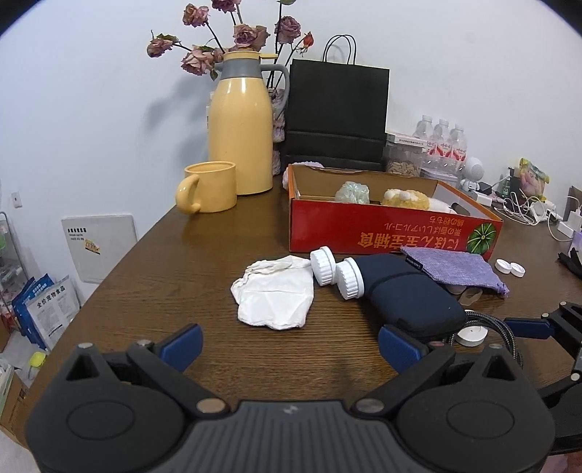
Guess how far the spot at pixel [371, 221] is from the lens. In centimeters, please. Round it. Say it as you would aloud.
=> Thirty-two centimetres
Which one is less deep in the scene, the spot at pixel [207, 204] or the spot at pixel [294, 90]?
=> The spot at pixel [207, 204]
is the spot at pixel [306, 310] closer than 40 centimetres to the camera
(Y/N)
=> Y
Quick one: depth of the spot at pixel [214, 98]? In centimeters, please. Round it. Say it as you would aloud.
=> Forty-six centimetres
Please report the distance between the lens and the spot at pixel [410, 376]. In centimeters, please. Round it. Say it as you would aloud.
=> Seven centimetres
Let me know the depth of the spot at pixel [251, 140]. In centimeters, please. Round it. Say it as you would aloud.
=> Fifty centimetres
